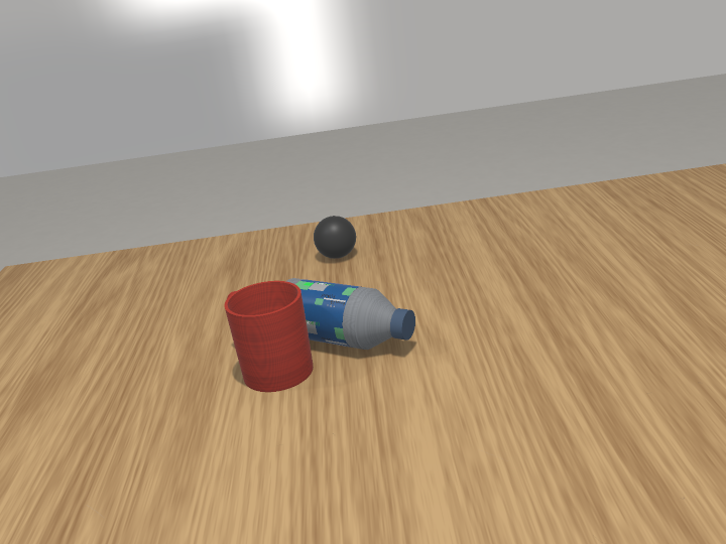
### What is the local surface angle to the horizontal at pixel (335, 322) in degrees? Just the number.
74

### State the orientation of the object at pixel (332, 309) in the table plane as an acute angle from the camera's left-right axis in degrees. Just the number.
29

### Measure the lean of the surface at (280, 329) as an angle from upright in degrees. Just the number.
1

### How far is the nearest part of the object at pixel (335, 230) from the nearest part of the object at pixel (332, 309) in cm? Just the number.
14.0

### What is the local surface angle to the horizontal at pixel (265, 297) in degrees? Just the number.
89

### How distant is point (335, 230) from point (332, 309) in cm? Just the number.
22.9

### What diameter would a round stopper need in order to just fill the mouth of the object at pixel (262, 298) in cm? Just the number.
6.7

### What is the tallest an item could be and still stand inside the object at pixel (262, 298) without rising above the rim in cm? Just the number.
7.7

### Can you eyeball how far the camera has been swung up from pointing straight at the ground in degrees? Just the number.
65

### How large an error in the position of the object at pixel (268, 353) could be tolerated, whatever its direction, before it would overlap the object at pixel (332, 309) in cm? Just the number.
0.6

